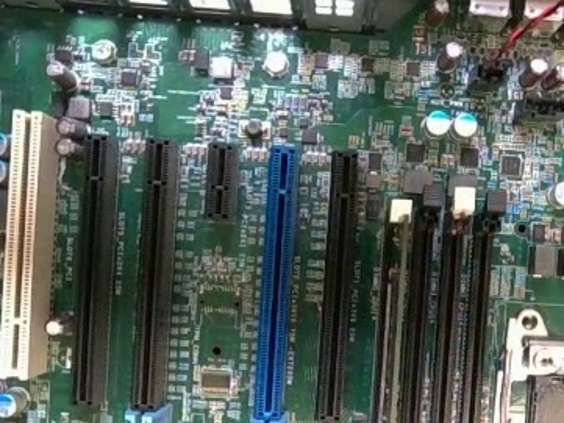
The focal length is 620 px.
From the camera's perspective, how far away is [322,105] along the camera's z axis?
21.5 cm

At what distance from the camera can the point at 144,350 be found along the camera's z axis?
0.203m

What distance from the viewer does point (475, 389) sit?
198 millimetres

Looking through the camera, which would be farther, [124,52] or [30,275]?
[124,52]

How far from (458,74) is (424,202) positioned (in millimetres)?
53

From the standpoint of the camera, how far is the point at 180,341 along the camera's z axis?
0.695 feet

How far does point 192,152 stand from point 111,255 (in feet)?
0.145

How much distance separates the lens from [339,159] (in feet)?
0.664

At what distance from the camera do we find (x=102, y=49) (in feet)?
0.722

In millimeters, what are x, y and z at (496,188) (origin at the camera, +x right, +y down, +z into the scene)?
(74, -8, 208)

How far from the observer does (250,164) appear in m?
0.216

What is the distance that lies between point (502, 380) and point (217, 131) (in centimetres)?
13.0

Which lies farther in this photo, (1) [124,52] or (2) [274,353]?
(1) [124,52]

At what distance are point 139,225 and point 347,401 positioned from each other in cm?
9.3

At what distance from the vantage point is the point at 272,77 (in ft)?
0.713

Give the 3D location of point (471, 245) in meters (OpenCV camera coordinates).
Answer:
(0.065, 0.012, 0.206)
